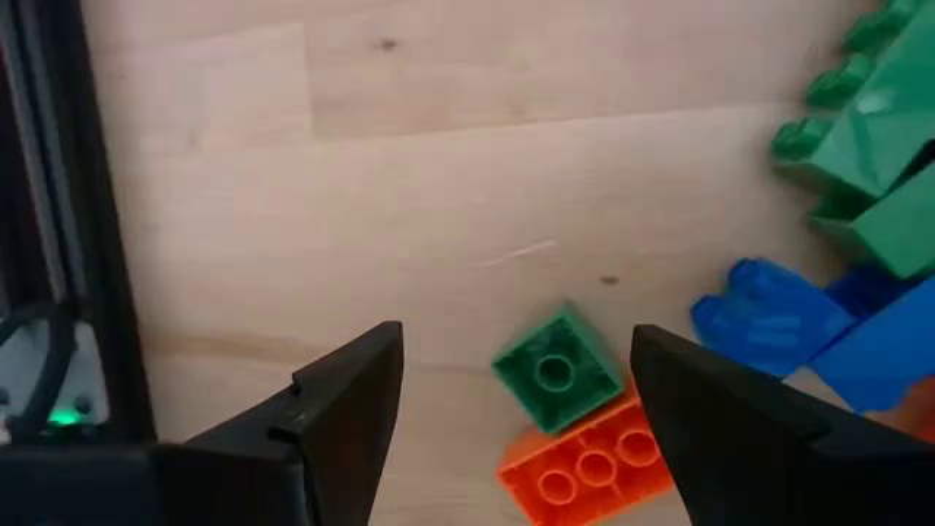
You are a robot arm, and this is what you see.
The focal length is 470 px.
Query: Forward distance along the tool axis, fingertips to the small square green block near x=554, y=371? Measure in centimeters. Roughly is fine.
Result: About 4 centimeters.
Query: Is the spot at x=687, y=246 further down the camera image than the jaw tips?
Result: No.
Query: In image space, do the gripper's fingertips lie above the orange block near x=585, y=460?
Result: Yes.
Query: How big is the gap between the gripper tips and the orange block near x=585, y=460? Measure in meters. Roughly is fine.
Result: About 0.07 meters.
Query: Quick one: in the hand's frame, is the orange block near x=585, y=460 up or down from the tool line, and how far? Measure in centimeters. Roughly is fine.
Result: Down 6 centimeters.
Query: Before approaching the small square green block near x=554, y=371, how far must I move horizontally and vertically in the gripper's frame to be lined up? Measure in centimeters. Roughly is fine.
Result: Right 2 centimeters / down 3 centimeters.
